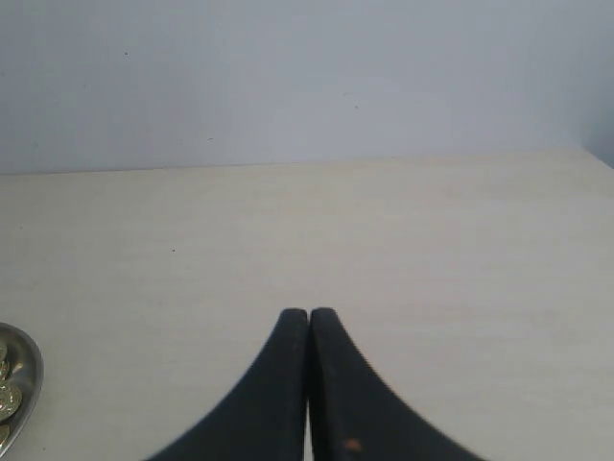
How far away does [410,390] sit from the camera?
0.330 metres

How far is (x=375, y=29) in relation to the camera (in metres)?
0.568

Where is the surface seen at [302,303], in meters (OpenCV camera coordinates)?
(-0.003, 0.080, 0.413)

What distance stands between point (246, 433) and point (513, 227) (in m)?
0.495

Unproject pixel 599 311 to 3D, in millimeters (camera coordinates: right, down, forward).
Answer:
(239, 81, 390)

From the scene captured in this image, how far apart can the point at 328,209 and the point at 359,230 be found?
2.33 inches

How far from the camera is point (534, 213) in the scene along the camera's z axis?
52.6cm

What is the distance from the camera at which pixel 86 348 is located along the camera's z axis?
1.257 ft

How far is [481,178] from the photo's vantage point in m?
0.608

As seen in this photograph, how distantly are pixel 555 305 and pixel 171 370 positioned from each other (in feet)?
1.032

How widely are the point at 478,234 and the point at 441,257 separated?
61 millimetres

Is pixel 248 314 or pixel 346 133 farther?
pixel 346 133

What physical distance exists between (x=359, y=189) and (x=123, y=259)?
0.941 ft

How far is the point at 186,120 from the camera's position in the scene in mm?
636

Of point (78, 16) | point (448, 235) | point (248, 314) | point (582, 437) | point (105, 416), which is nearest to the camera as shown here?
point (582, 437)

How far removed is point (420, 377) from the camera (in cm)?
33.9

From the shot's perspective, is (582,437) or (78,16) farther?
(78,16)

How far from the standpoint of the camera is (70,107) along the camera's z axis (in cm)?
62.3

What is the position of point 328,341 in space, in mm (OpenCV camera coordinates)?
(5, 26, 97)

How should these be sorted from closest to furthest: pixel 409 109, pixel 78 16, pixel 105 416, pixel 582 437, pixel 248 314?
pixel 582 437 → pixel 105 416 → pixel 248 314 → pixel 78 16 → pixel 409 109

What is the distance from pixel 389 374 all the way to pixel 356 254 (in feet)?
0.495

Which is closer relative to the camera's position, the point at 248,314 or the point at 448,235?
the point at 248,314

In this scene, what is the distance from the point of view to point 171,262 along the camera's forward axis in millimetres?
479
